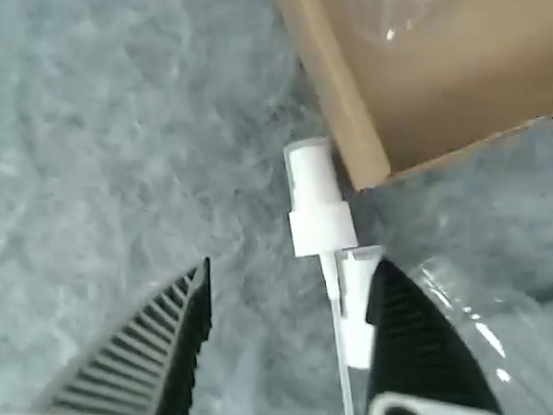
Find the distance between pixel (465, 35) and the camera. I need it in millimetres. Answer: From where the picture was taken, pixel (465, 35) is about 189mm away.
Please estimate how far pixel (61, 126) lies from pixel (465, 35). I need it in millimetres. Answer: The distance from pixel (61, 126) to pixel (465, 35) is 174mm.
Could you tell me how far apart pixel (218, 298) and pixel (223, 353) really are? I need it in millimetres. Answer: In the real scene, pixel (218, 298) and pixel (223, 353) are separated by 22mm, point to point.
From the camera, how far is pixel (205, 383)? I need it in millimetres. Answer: In camera coordinates, pixel (205, 383) has a depth of 182mm.
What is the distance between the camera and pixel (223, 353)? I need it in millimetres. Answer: Pixel (223, 353) is at a depth of 183mm.
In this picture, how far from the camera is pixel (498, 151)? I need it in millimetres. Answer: From the lens, pixel (498, 151) is about 184mm away.
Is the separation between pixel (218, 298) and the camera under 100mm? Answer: no
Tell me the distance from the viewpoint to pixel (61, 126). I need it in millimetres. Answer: The range from the camera to pixel (61, 126) is 198mm.
